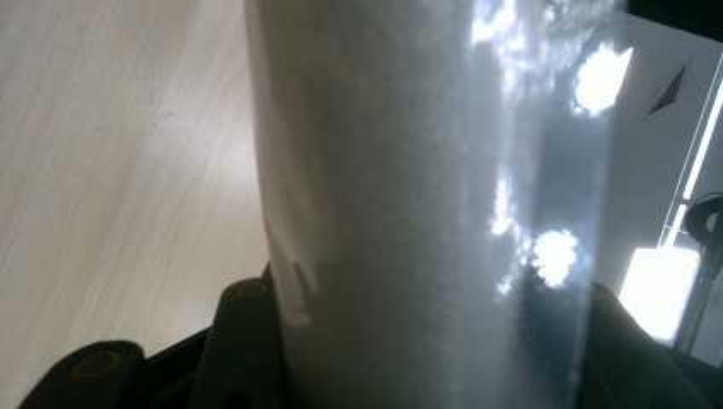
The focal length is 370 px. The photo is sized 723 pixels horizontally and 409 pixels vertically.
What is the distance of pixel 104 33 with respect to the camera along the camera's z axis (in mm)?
158

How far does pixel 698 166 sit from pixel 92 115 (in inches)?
86.90

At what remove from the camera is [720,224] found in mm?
1484

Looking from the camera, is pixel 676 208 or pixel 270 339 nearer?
pixel 270 339

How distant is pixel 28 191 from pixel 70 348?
10.2 centimetres

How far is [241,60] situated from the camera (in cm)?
26.4

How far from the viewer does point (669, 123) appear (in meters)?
1.60

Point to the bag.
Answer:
(427,212)

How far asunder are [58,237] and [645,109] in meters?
2.03

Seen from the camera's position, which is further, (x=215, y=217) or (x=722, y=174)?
(x=722, y=174)

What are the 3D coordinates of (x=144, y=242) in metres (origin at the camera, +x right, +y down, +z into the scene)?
(-0.135, 0.023, 0.230)

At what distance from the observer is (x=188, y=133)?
23.5 cm

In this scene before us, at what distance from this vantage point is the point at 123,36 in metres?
0.17

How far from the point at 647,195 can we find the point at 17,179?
2012 millimetres

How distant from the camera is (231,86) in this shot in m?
0.26

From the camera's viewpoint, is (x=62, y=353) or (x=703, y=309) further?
(x=703, y=309)

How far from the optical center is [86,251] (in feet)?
0.62

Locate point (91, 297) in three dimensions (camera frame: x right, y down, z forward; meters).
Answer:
(-0.149, 0.051, 0.203)
